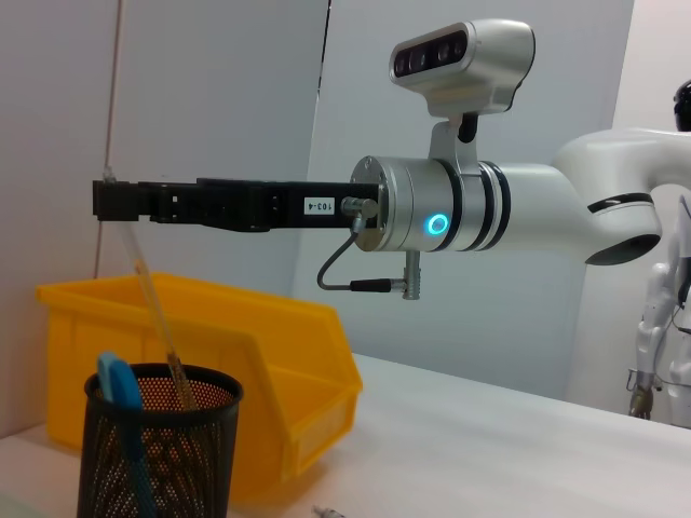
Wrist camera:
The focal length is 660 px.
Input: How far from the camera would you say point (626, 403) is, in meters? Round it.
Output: 2.44 m
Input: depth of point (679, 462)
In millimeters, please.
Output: 641 mm
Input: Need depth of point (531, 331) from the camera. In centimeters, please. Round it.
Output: 91 cm
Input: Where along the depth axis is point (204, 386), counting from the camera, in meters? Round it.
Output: 0.39 m
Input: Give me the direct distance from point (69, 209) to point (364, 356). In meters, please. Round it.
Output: 0.46 m
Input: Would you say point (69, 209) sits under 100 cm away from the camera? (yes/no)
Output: yes
